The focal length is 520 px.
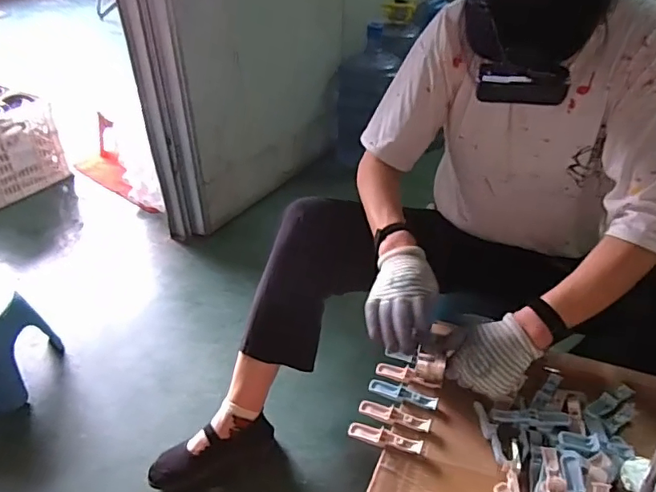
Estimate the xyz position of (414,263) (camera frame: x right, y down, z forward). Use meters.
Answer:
(0.121, 0.027, 0.741)

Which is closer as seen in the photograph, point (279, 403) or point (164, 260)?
point (279, 403)

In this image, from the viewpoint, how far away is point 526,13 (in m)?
0.628

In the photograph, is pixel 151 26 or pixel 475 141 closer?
pixel 475 141

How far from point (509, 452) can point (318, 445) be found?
1.521 feet

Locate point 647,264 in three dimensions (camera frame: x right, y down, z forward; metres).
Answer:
(0.441, 0.029, 0.725)

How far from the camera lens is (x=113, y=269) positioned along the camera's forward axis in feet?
5.018

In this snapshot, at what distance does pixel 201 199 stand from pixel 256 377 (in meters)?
0.666

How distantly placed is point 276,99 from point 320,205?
30.87 inches

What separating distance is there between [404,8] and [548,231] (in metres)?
1.601

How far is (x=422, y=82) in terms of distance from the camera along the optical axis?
88.7 centimetres

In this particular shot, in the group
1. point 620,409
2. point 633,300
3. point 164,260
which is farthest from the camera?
point 164,260

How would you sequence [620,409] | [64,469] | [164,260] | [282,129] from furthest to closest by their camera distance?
[282,129] → [164,260] → [64,469] → [620,409]

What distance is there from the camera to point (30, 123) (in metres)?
1.579

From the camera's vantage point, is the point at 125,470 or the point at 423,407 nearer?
the point at 423,407

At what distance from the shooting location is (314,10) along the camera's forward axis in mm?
1720

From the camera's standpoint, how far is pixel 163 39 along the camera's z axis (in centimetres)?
128.0

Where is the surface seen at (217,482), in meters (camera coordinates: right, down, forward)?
(-0.201, 0.433, 0.914)

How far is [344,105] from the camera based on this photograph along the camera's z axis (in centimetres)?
192.7

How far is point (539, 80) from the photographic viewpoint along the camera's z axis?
0.627 metres

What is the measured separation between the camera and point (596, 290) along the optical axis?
2.341 ft

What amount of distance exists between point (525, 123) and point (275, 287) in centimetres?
50.0

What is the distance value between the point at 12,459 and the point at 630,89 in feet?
3.968
